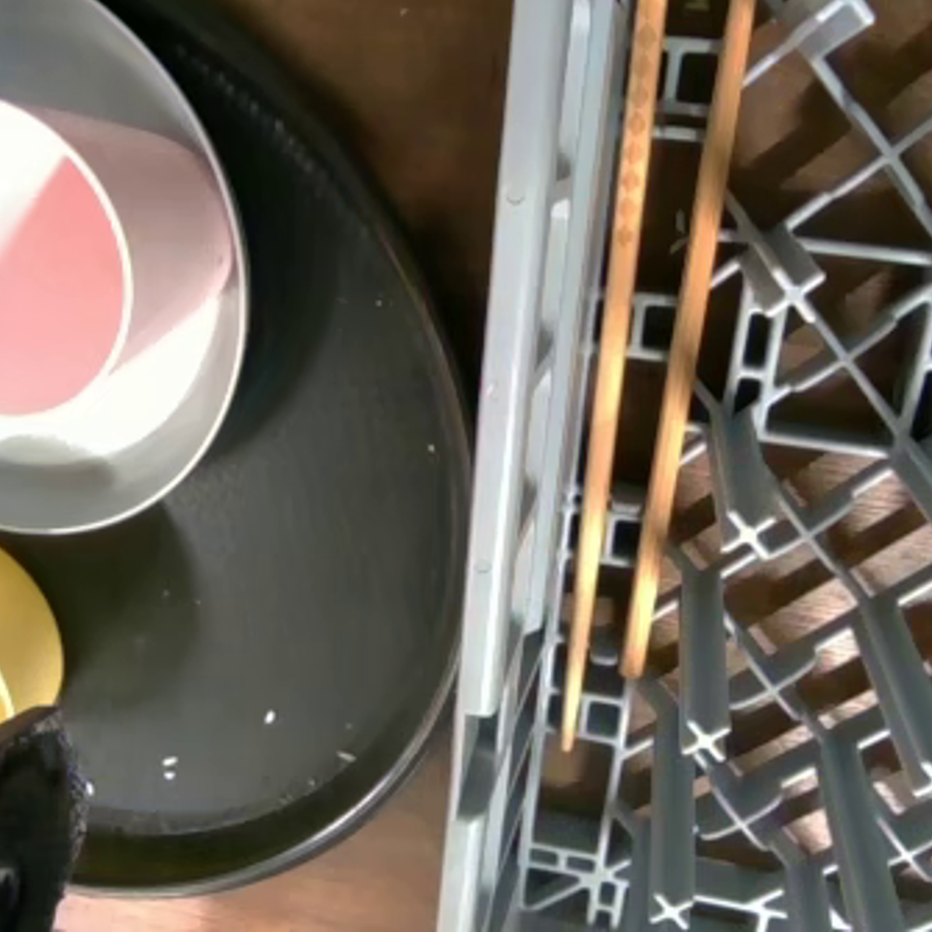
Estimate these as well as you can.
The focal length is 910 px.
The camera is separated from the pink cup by 24.8 cm.
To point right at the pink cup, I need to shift 13.2 cm to the left and 1.5 cm up.
